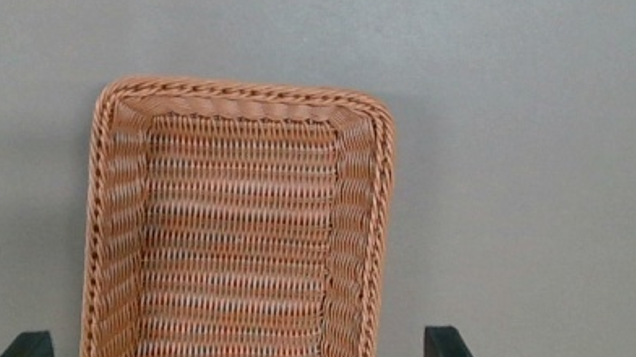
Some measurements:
For alignment with the basket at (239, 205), would you move the gripper left or right? Left.
Distance from the jaw tips to the basket along the approach axis, in cm? ~39.9cm.
